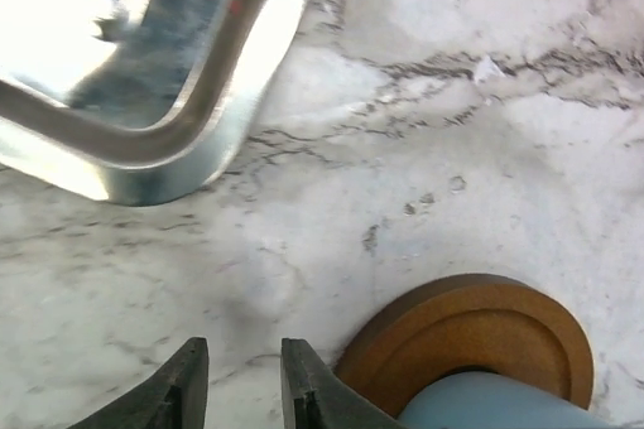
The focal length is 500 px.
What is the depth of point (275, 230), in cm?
16.7
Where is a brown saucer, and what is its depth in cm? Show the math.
Pixel: (476, 321)
Edges: (346, 348), (586, 338)
Span in pixels = √((586 - 346)² + (348 - 338)²) = 240 px
True span ≈ 9.5 cm
Distance = focal length · true span / span in pixels = 500 · 9.5 / 240 = 19.8 cm
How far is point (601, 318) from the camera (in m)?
0.203
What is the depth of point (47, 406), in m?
0.175
